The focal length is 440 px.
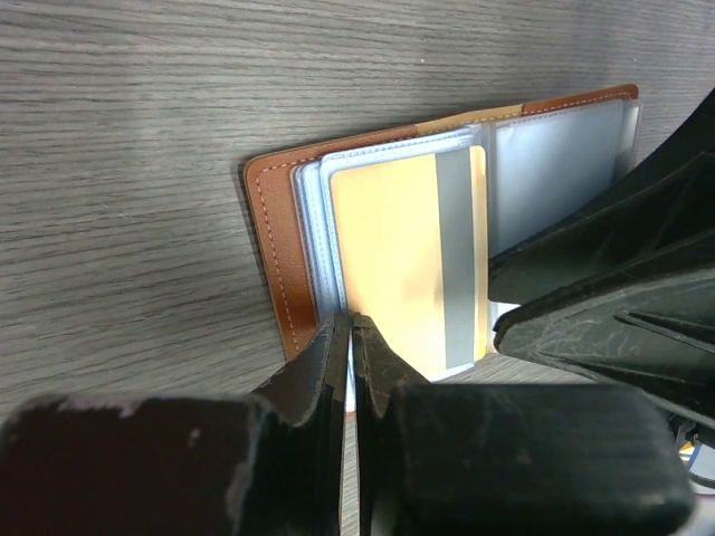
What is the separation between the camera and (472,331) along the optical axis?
0.170 metres

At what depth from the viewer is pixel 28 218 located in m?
0.102

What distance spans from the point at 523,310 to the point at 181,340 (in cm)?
10.4

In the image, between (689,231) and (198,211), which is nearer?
(198,211)

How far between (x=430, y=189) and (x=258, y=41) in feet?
0.220

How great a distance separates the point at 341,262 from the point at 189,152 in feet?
0.179

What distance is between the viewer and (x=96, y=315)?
0.115m

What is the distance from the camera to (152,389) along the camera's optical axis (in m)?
0.128

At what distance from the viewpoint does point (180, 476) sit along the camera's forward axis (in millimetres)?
30

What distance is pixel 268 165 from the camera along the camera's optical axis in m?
0.126

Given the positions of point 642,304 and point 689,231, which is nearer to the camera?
point 642,304

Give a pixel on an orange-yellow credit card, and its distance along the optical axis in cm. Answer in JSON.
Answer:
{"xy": [391, 257], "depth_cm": 14.6}

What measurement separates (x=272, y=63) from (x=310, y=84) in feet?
0.042

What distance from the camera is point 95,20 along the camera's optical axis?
0.100m

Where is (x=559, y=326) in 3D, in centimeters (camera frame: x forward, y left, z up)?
(13.1, -6.0, -1.7)

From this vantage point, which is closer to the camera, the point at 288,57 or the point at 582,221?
the point at 288,57

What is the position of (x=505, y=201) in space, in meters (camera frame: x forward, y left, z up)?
(0.158, -0.053, 0.025)

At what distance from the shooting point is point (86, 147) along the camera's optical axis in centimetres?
10.5
